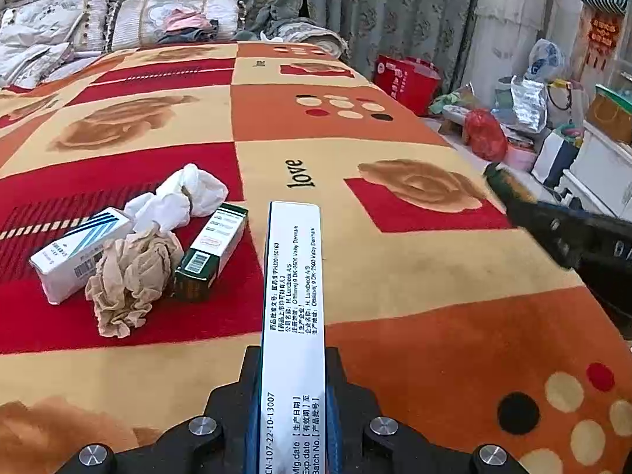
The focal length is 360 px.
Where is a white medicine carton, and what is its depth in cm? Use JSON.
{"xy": [293, 347], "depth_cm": 10.1}
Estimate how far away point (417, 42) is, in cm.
198.9
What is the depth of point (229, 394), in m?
0.088
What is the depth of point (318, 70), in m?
0.692
